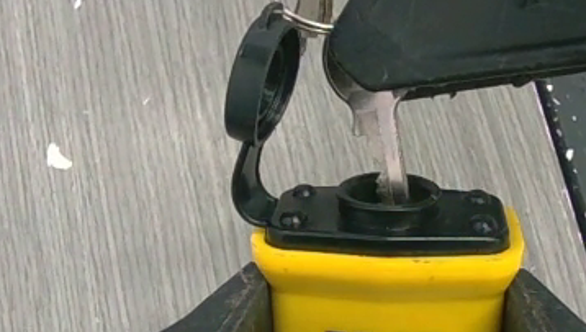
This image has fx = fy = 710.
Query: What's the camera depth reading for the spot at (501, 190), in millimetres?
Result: 278
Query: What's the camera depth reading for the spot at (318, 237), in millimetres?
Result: 124
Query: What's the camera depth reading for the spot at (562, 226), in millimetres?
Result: 275
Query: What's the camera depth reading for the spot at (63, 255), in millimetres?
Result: 255
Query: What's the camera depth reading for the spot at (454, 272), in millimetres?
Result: 119
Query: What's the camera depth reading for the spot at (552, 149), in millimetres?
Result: 286
